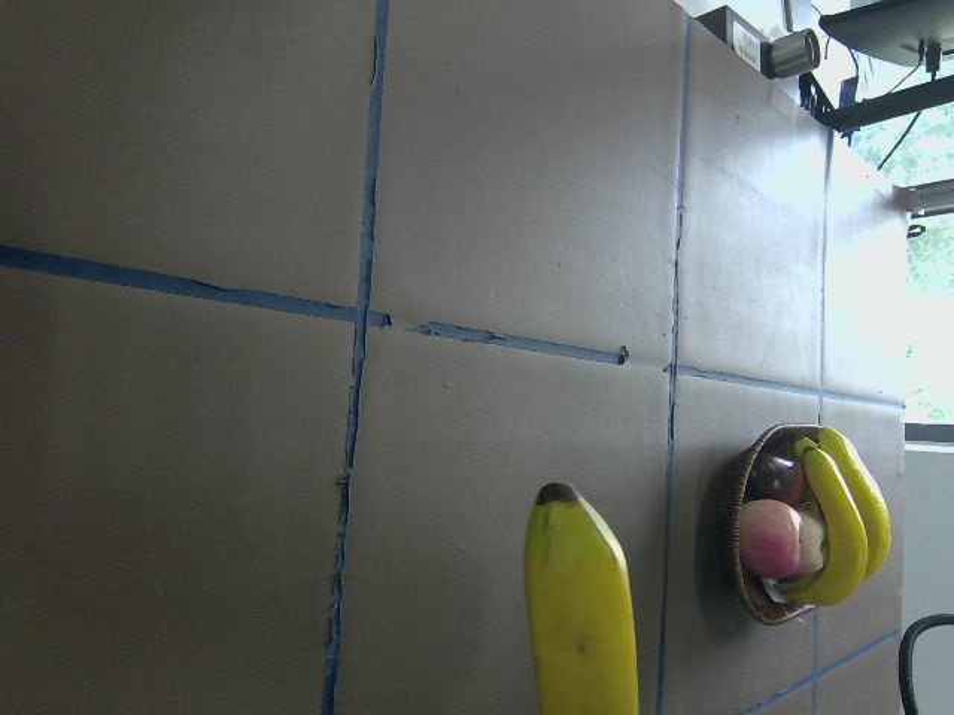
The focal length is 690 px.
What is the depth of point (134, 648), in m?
0.37
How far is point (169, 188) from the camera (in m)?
0.38
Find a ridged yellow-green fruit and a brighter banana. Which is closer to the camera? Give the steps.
Ridged yellow-green fruit: pixel (574, 562), depth ≈ 21.3 cm
Brighter banana: pixel (839, 577), depth ≈ 79.2 cm
Compare the depths: 21.3 < 79.2
Closer: ridged yellow-green fruit
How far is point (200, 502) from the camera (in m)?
0.39
